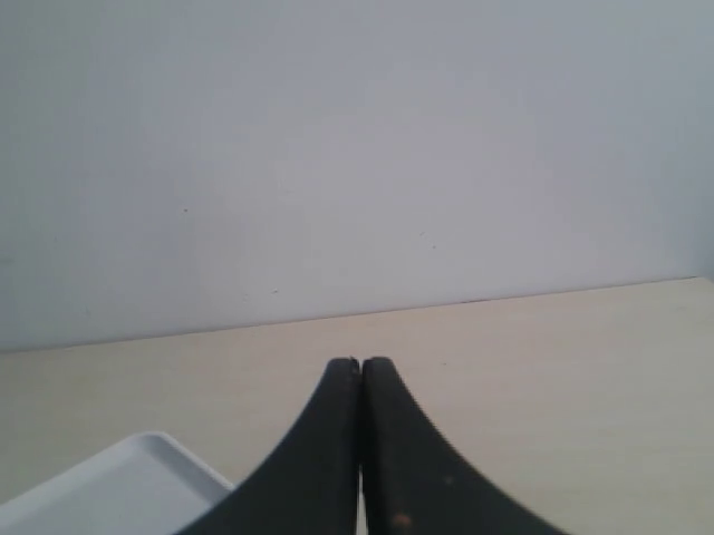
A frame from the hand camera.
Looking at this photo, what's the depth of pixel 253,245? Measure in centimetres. 68.7 cm
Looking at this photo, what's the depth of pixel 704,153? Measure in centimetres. 64.9 cm
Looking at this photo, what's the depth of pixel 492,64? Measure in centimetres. 60.8 cm
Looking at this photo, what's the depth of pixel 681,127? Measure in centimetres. 63.7 cm
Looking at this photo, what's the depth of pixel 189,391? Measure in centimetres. 58.9 cm
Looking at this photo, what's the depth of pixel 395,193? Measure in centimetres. 66.3 cm
